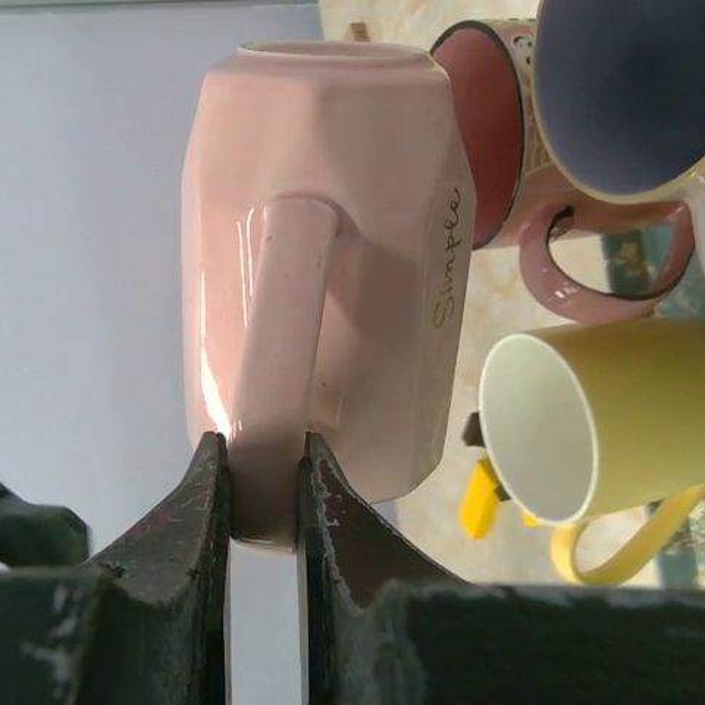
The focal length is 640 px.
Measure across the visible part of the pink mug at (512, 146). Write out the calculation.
Actual size: about 13.2 cm
Edges: (432, 49), (650, 311)
Size in pixels = sqrt((650 - 432)^2 + (311 - 49)^2) = 341 px
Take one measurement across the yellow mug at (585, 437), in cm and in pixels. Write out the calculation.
Actual size: about 10.4 cm
Edges: (524, 508), (687, 320)
Size in pixels = sqrt((687 - 524)^2 + (508 - 320)^2) = 249 px
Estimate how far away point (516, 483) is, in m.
0.286
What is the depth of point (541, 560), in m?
0.457
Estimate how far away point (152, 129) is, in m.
0.696
